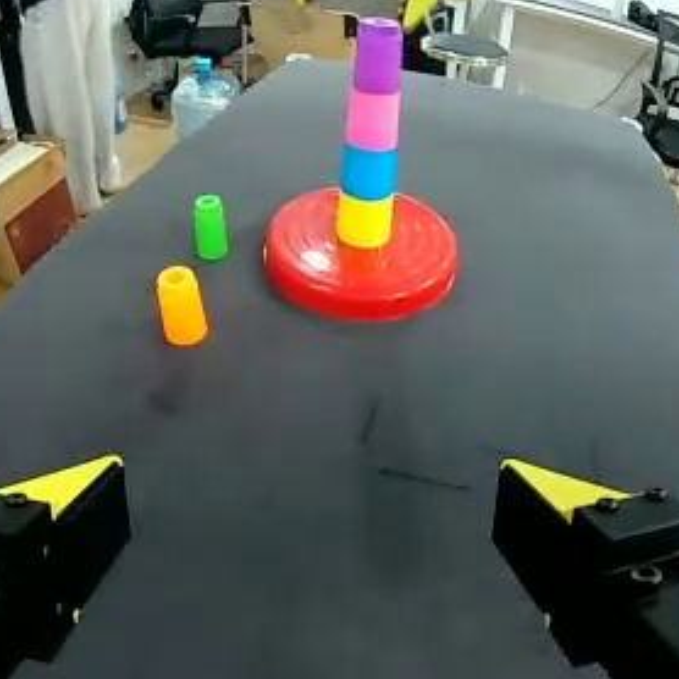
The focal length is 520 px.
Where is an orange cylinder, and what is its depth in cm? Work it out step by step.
Pixel: (181, 306)
Opposite edges: (173, 266), (189, 345)
Apparent span = √((189 − 173)² + (345 − 266)²) = 81 px
Physical span ≈ 6.1 cm
Distance from the camera = focal length × physical span ÷ apparent span = 520 × 6.1 ÷ 81 = 39.2 cm
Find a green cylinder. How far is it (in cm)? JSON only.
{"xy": [208, 208], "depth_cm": 44.3}
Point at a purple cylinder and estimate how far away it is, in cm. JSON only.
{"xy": [377, 69], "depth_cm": 32.2}
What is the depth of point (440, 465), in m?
0.305
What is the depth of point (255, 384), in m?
0.355
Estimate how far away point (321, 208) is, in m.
0.486
